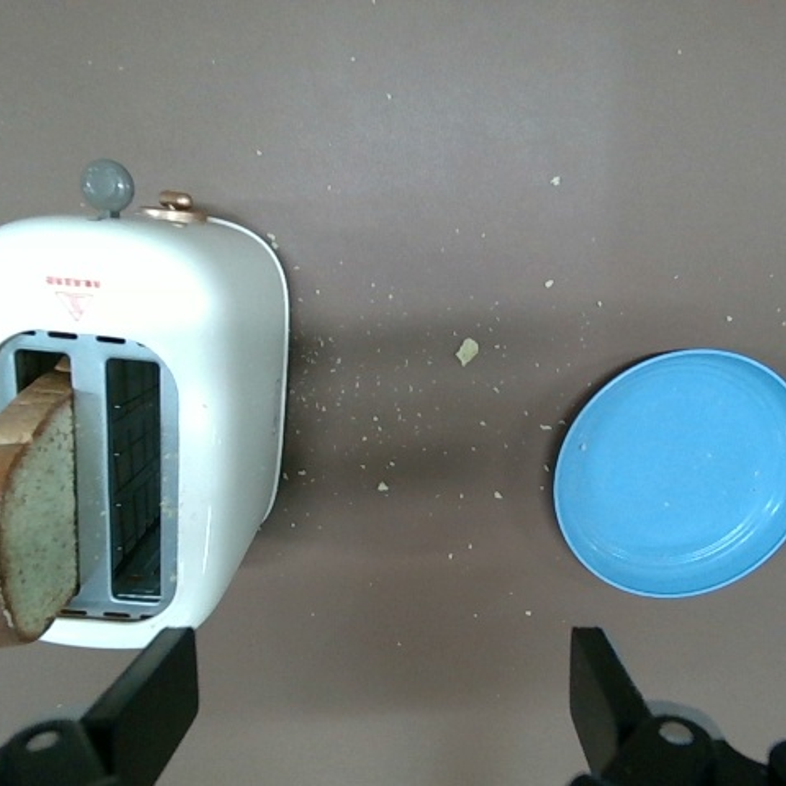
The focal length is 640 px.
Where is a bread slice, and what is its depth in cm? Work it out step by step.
Pixel: (12, 536)
Edges: (7, 408), (14, 643)
Apparent size = √((14 − 7)² + (643 − 408)²) = 235 px
Real size ≈ 10.0 cm
Depth = focal length × real size ÷ apparent size = 640 × 10.0 ÷ 235 = 27.2 cm
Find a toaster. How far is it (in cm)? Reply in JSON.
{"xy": [164, 303], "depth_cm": 28.6}
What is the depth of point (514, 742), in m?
0.557
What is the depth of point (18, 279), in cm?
27.8
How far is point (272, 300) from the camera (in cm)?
39.9
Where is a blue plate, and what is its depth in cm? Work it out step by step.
Pixel: (685, 470)
Edges: (589, 568), (780, 377)
Apparent size = √((780 − 589)² + (568 − 377)²) = 270 px
Real size ≈ 19.9 cm
Depth = focal length × real size ÷ apparent size = 640 × 19.9 ÷ 270 = 47.2 cm
